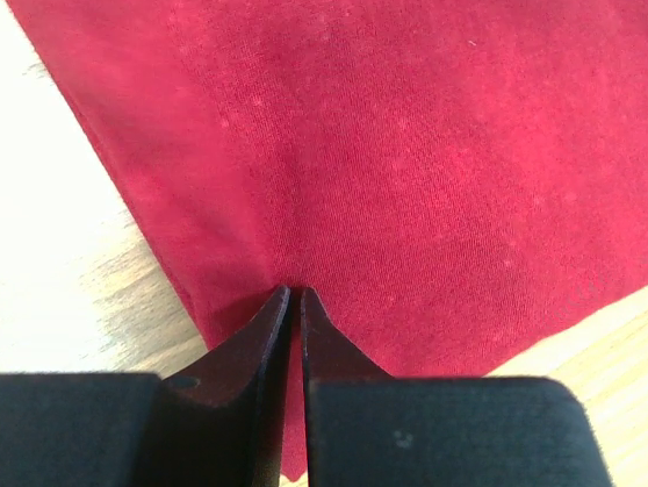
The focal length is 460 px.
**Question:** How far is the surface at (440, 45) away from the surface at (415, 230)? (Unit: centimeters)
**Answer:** ~6.0 centimetres.

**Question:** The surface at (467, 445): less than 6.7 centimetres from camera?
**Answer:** Yes.

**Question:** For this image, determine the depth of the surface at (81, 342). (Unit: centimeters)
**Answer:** ~13.8 centimetres.

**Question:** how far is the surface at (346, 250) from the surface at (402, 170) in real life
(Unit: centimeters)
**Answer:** ~3.2 centimetres.

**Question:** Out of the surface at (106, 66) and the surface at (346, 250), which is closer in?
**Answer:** The surface at (106, 66).

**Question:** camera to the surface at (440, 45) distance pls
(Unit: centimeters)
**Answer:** ~14.5 centimetres.

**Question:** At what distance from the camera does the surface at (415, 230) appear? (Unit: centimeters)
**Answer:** ~15.5 centimetres.

